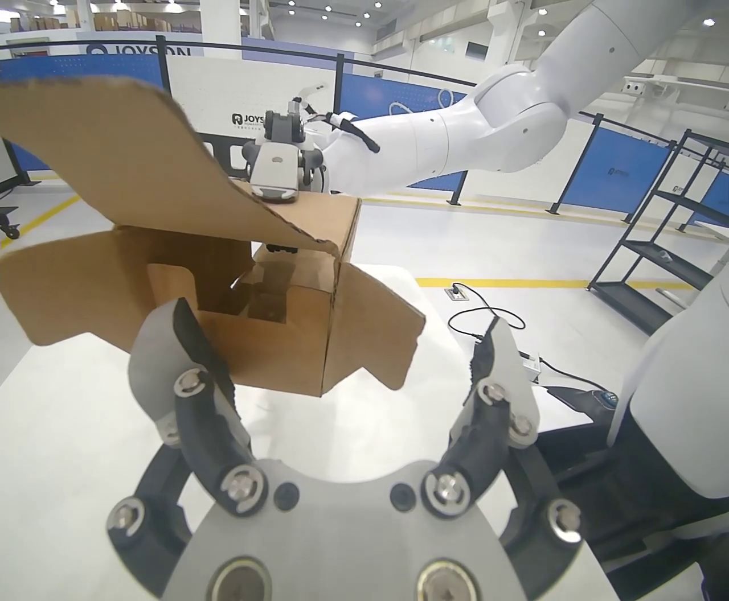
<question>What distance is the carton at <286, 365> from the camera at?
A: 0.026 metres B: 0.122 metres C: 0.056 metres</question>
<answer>B</answer>
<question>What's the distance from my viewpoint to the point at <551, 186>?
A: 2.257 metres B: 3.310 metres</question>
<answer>B</answer>
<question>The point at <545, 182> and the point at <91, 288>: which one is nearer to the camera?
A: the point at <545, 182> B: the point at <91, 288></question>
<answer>B</answer>
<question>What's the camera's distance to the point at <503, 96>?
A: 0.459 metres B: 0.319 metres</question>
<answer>B</answer>
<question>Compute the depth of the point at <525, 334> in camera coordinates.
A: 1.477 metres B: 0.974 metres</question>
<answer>A</answer>
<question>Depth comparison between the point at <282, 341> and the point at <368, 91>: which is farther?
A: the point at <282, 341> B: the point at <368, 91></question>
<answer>B</answer>
